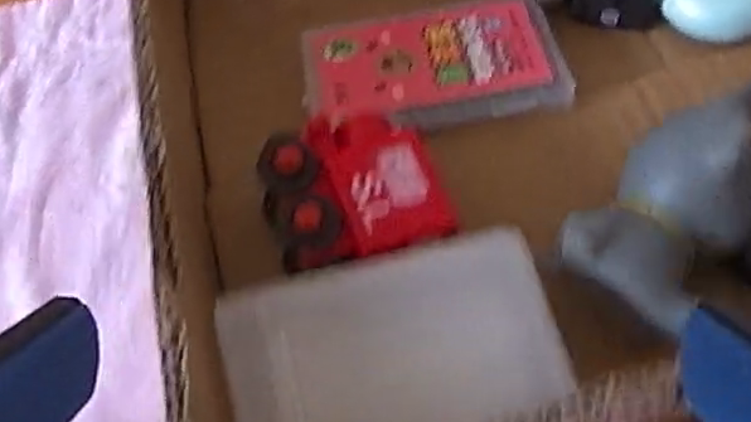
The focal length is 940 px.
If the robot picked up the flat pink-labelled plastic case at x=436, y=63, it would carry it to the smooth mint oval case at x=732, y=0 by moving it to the right in the frame.
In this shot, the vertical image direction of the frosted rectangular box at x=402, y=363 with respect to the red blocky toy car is down.
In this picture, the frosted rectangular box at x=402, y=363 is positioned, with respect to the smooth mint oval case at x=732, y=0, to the left.
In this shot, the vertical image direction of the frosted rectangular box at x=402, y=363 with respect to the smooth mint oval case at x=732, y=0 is down.
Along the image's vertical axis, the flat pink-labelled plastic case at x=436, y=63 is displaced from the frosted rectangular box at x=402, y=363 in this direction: up.
